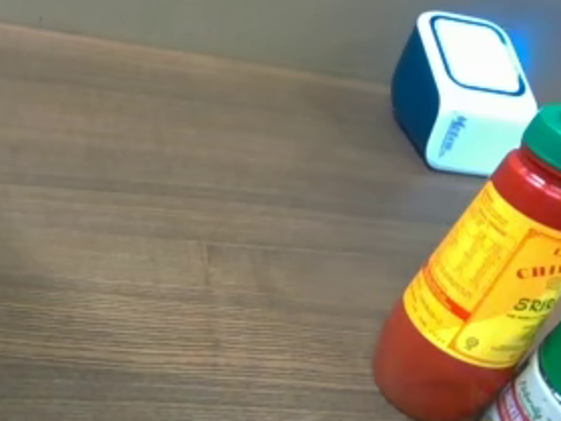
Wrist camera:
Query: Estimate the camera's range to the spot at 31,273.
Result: 330 mm
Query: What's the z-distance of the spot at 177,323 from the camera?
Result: 332 mm
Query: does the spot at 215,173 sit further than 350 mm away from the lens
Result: Yes
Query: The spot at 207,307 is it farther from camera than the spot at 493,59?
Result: No
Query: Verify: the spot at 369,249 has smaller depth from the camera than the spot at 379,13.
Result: Yes
